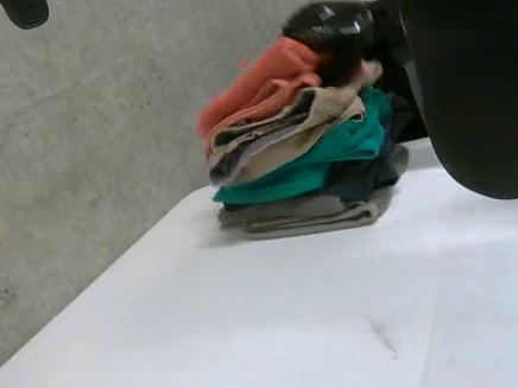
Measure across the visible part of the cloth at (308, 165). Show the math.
Physical size ≈ 21.8 cm
Endpoints: (251, 203), (390, 111)
Size in pixels = √((390 − 251)² + (203 − 111)²) = 167 px
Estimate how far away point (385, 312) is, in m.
0.400
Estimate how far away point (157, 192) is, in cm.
92.5
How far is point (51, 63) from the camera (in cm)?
80.2
